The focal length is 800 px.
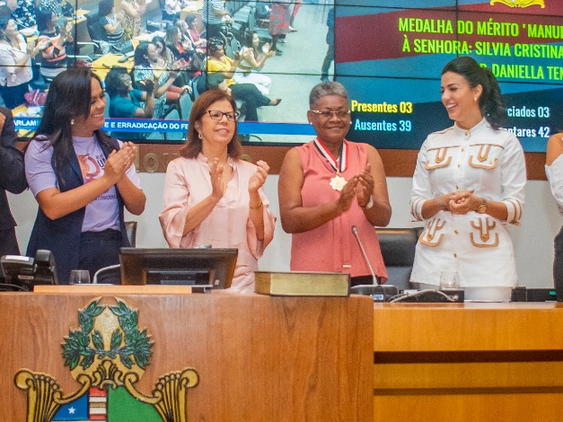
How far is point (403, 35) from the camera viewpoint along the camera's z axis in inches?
191

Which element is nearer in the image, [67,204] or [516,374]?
[516,374]

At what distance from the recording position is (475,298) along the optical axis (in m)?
2.38

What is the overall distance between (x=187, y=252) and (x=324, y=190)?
54.2 inches

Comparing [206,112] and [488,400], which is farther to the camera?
[206,112]

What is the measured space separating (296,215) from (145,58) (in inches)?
82.1

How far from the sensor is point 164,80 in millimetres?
4560

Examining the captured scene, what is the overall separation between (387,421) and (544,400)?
1.02ft

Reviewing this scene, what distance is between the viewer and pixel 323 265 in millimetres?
2897

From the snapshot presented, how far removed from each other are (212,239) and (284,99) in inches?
82.2

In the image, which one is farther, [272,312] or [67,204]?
[67,204]

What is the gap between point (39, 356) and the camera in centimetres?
125

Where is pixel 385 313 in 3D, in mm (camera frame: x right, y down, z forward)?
(187, 185, 1457)

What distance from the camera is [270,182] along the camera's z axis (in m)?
4.78

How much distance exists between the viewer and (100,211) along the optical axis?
8.90 feet

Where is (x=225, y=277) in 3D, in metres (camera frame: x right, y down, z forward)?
(-0.12, 0.14, 1.74)

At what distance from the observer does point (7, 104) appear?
4464 mm

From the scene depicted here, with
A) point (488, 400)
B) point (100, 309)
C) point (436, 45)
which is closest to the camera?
point (100, 309)

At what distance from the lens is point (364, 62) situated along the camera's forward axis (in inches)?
189

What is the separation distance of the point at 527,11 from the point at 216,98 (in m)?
2.88

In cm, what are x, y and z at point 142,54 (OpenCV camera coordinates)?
(-79, -89, 455)

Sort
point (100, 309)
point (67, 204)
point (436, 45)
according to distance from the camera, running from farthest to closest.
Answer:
point (436, 45)
point (67, 204)
point (100, 309)

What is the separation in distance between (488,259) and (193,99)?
7.81ft
